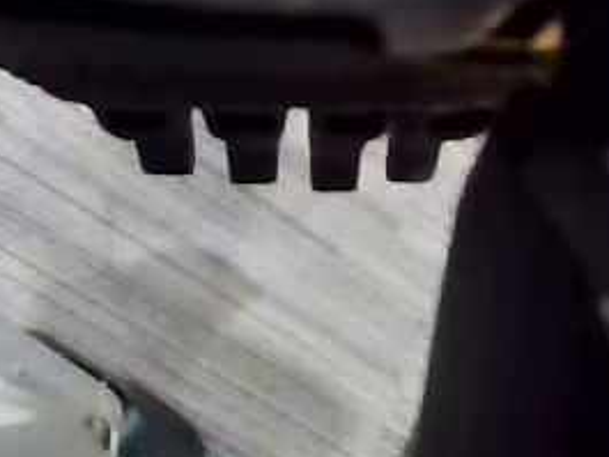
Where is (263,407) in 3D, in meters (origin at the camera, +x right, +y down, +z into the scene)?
(-0.037, 0.160, 0.612)

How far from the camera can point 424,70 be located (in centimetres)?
6.3

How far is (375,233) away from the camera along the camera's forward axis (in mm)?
684

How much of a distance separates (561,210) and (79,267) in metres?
0.557

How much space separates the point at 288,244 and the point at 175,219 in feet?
0.356

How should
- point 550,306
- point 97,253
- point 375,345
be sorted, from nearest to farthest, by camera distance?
point 550,306, point 97,253, point 375,345

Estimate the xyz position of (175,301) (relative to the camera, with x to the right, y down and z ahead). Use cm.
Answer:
(-11.2, 6.5, 59.4)

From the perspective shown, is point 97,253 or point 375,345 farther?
point 375,345

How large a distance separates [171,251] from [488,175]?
0.557 metres

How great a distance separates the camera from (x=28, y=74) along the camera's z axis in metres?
0.072

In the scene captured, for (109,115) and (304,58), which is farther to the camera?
(109,115)

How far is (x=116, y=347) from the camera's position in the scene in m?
0.569

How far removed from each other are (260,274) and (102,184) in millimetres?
161

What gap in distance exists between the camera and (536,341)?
51 mm

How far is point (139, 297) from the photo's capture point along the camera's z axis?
1.911 ft

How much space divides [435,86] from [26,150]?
557mm

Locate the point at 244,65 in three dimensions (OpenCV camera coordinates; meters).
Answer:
(-0.006, -0.016, 0.066)

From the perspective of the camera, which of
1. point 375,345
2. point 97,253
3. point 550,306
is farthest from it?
point 375,345

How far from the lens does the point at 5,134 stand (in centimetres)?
56.1

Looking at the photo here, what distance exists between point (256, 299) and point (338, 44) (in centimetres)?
57.1

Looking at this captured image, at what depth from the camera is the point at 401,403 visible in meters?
0.667

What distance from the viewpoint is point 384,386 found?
66.2 centimetres
